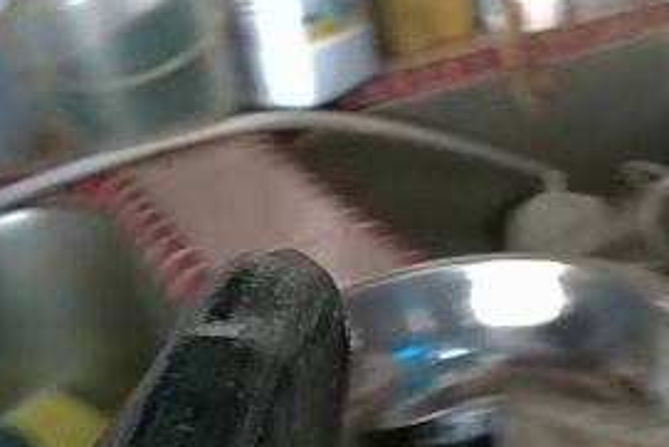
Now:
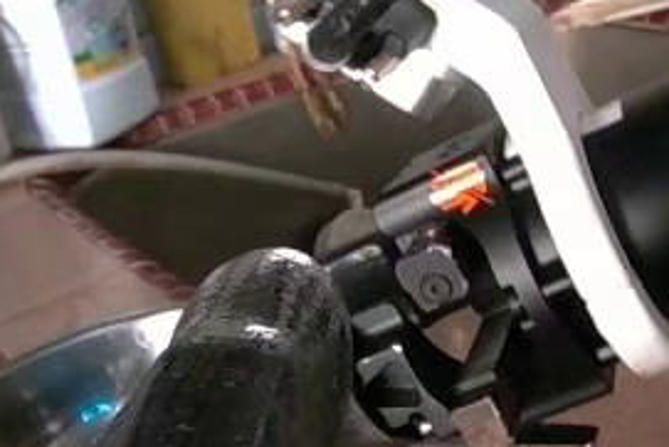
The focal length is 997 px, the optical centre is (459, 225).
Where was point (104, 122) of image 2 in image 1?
[325, 83]
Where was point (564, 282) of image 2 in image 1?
moved
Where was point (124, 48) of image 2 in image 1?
[348, 12]
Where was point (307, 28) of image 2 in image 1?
moved
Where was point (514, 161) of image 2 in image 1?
moved
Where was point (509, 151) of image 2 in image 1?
moved
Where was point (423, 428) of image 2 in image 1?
out of view
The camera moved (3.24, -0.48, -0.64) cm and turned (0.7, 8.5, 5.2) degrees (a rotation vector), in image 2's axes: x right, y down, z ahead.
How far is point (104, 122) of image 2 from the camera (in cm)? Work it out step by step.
Same point in image 1: (325, 83)
Lens distortion: small
With the camera's turn undone = (325, 83) rotated by (-0.7, -8.5, -5.2) degrees = (158, 111)
Parallax in x = 158 - 104 = 54 px
Pixels from centre = 158 - 459 = -301 px
Depth = (focal length × move right - pixels from centre × move ahead) / parallax = (997 × 3.24 - (-301) × (-0.64)) / 54 = (3230.28 - 192.64) / 54 = 3037.64 / 54 = 56.3 cm
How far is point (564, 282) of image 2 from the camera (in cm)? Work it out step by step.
Same point in image 1: it moved, so can't triangulate
Depth ≈ 18.8 cm
